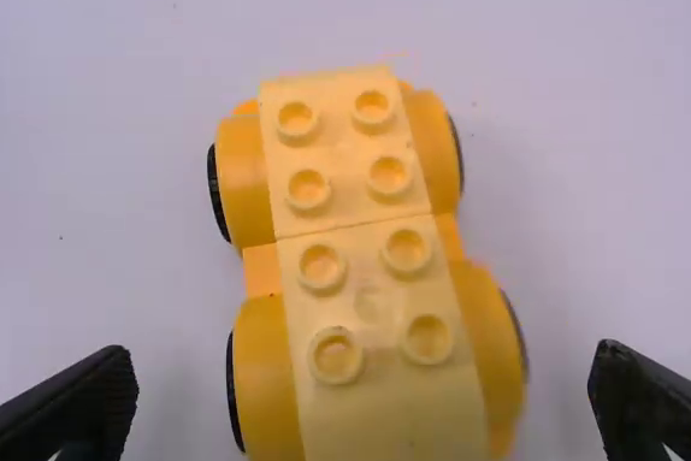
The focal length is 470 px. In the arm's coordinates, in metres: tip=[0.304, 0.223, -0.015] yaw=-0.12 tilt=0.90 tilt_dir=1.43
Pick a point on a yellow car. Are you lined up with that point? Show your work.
Yellow car: pixel (367, 301)
Going straight down, the gripper lands at: (361, 370)
Gap right in the image: about 0.001 m
Gap up in the image: about 0.010 m
Image right, in the arm's axes = (cos(yaw), sin(yaw)) = (cos(-0.12), sin(-0.12)) = (0.993, -0.120)
Image up, in the arm's axes = (-sin(yaw), cos(yaw)) = (0.120, 0.993)
Move = gap right * image right + gap up * image up = 0.001 * (0.993, -0.120) + 0.010 * (0.120, 0.993) = (0.002, 0.010) m
New position = tip + move = (0.304, 0.223) + (0.002, 0.010) = (0.306, 0.233) m
Length of the move = sqrt(0.002^2 + 0.010^2) = 0.010 m
Lined up (within 0.02 m)? 0.010 < 0.02, so yes
